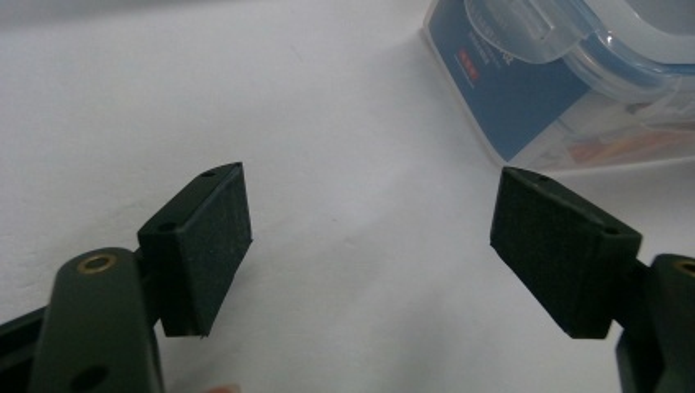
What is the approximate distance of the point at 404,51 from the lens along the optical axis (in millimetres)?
195

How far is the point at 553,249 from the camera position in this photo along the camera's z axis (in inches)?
3.18

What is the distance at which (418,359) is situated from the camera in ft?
0.369

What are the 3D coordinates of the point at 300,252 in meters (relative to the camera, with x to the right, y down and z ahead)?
(-0.016, 0.019, 0.120)

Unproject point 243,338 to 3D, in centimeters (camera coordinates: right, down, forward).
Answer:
(-3.0, 4.1, 10.2)

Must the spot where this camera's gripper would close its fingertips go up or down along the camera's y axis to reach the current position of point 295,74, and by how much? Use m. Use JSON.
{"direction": "up", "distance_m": 0.052}

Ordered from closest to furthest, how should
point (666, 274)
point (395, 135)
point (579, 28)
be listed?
1. point (666, 274)
2. point (579, 28)
3. point (395, 135)

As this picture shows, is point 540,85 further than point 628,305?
Yes

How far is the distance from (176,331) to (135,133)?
84mm

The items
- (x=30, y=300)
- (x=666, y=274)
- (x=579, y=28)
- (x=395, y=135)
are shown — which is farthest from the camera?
(x=395, y=135)

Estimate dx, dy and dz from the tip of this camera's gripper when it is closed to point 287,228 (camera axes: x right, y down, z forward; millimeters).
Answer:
(-26, 16, 16)

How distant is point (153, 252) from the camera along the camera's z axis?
0.068 metres

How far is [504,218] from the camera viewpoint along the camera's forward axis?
0.324 feet

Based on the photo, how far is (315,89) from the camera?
0.162 metres

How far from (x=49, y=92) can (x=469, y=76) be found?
0.578ft

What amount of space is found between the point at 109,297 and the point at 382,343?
8.0cm

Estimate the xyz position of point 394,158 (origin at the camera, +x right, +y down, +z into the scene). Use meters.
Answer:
(0.020, -0.017, 0.153)

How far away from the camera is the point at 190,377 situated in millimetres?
94

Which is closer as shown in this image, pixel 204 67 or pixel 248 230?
pixel 248 230

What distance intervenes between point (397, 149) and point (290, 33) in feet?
0.270

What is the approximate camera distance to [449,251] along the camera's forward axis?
136 mm

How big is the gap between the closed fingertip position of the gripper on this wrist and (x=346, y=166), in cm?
3.8

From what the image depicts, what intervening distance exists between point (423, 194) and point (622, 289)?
0.082 meters

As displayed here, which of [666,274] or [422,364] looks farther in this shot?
[422,364]

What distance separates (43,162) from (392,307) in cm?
12.2

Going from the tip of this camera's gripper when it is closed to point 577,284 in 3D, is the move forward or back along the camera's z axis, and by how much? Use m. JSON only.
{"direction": "back", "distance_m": 0.034}

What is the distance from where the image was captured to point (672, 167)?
0.683ft
